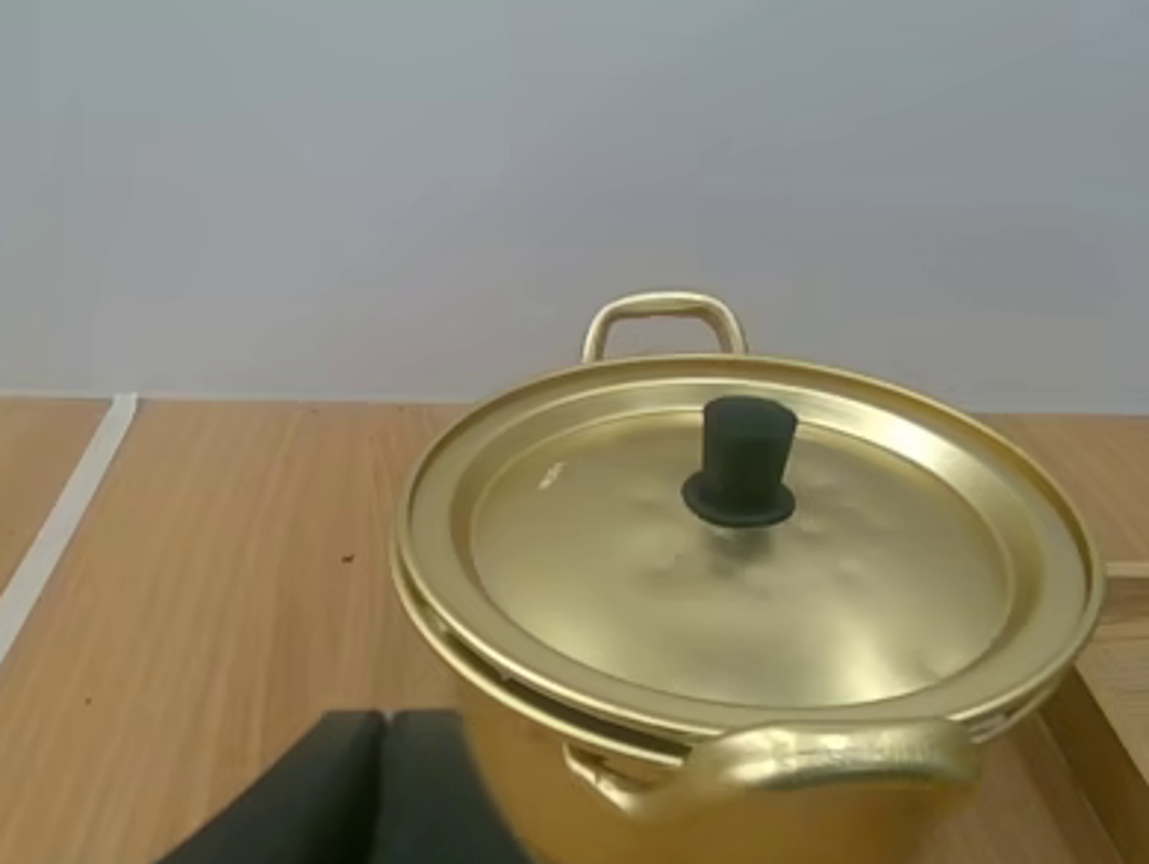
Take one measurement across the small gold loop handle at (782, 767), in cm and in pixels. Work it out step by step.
Actual size ~ 7.6 cm
Endpoints: (590, 785), (980, 749)
Apparent size = sqrt((980 - 590)**2 + (785 - 749)**2) = 392 px
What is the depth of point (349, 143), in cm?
43.6
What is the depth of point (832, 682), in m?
0.238
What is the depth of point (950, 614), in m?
0.261
